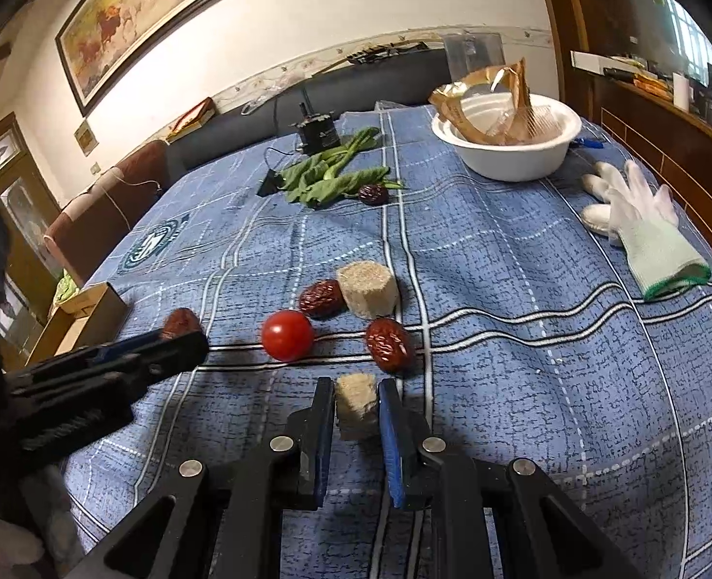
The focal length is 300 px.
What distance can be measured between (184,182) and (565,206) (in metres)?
0.696

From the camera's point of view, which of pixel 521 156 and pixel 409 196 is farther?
pixel 409 196

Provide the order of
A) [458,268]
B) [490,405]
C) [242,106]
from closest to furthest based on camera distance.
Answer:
[490,405] → [458,268] → [242,106]

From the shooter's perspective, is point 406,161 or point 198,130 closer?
point 406,161

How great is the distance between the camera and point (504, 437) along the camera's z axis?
0.335 feet

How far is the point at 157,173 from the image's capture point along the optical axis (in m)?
1.420

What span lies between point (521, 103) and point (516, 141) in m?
0.036

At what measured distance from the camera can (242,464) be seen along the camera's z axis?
64 millimetres

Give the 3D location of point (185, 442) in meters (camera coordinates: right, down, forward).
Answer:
(-0.102, 0.089, 0.139)

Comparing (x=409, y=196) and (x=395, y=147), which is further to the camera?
(x=395, y=147)

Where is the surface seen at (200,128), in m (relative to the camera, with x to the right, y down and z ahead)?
(-0.821, -0.876, 1.273)

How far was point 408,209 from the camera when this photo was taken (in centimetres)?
24.2

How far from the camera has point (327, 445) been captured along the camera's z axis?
3.26 inches

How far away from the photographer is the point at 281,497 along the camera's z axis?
0.061 meters

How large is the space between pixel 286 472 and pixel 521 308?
0.454 feet

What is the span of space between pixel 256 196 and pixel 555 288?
347 mm

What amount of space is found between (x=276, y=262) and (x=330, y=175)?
0.477 feet

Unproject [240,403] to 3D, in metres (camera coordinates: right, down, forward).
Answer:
(-0.065, 0.064, 0.150)

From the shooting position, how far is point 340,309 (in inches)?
7.14

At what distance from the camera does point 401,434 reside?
8.1cm

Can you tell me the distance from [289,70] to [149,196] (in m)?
1.058

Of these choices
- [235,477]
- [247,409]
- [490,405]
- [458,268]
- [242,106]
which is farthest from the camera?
[242,106]

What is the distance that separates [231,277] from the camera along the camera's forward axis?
0.236 m
